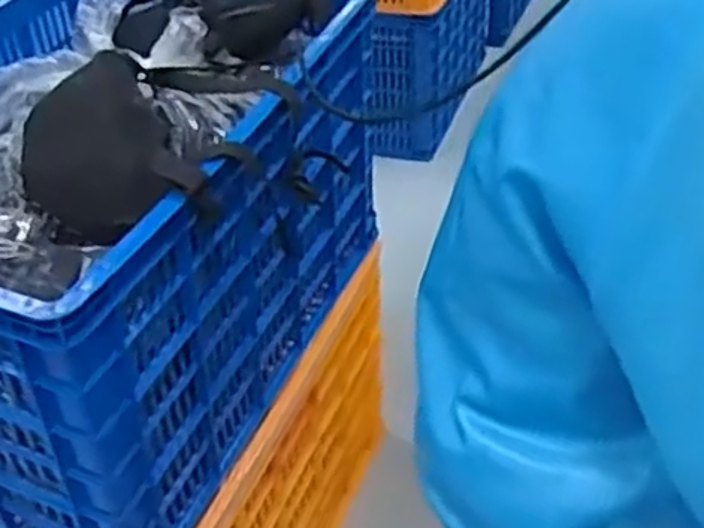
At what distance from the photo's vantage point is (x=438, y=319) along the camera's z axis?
25.96 inches

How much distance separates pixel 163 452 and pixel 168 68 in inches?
17.01

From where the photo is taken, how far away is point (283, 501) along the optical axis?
1.18 m

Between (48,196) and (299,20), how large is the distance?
1.393ft

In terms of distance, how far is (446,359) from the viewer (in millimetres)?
665

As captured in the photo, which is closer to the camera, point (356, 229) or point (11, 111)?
point (11, 111)

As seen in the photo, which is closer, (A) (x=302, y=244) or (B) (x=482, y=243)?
(B) (x=482, y=243)

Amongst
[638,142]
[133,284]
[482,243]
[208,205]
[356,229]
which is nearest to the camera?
[638,142]

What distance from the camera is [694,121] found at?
1.469ft

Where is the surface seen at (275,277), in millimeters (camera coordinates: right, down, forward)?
(-91, 14, 1027)

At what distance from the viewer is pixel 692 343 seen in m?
0.47

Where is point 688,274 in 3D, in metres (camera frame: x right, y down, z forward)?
(0.165, 0.004, 0.463)

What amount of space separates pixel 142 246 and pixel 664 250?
0.41 meters

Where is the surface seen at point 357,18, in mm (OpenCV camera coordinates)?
(5, -295, 1047)

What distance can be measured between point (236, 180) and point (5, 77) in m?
0.38

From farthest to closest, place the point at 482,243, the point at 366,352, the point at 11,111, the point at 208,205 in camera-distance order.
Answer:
the point at 366,352, the point at 11,111, the point at 208,205, the point at 482,243

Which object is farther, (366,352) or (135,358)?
(366,352)

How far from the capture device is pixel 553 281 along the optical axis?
0.54 metres

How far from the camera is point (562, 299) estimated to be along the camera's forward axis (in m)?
0.55

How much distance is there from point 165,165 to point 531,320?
1.103 ft

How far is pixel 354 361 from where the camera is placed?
52.79 inches

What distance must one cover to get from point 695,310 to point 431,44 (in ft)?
5.30

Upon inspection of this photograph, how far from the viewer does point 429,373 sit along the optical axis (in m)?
0.69
